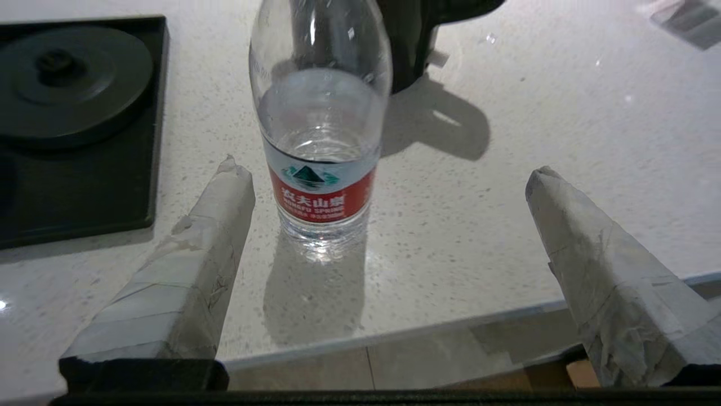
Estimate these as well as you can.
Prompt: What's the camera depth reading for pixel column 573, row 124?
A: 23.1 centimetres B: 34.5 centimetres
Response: B: 34.5 centimetres

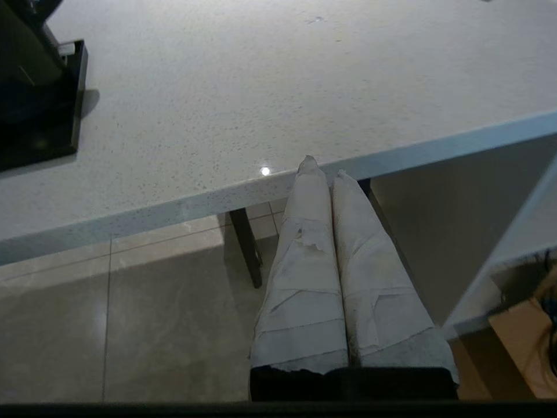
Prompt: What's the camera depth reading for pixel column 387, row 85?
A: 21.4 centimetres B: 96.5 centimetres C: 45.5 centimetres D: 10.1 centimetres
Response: C: 45.5 centimetres

